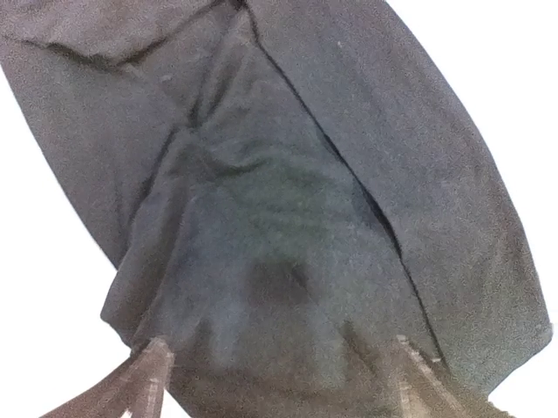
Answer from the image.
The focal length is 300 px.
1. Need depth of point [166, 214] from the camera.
17.8 cm
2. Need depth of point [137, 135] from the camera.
18.2 cm
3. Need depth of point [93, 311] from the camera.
17.0 cm
